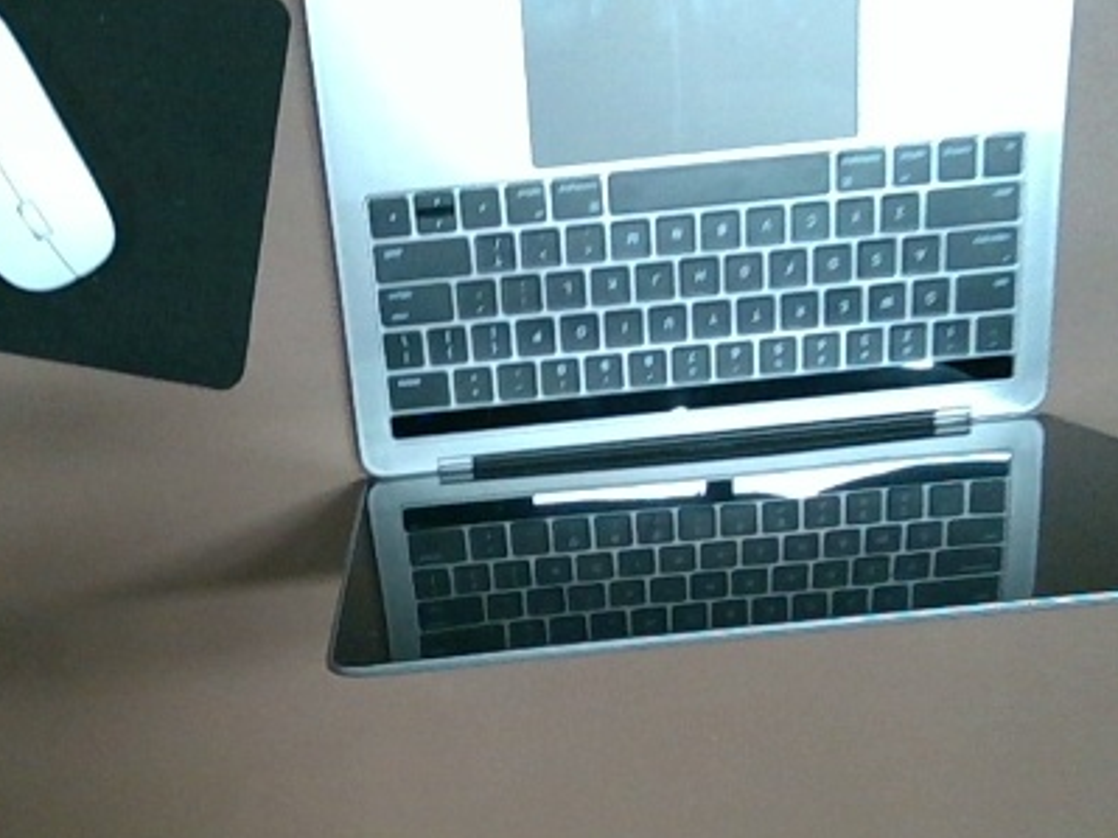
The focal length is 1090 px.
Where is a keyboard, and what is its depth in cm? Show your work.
Pixel: (780, 267)
Edge pixels: (380, 314), (1019, 252)
Span in the image = sqrt((1019 - 380)**2 + (314 - 252)**2) = 642 px
Real span ~ 27.1 cm
Depth = focal length * real span / span in the image = 1090 * 27.1 / 642 = 46.0 cm
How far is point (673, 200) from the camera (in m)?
0.448
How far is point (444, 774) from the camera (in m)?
0.530
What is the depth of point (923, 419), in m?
0.474
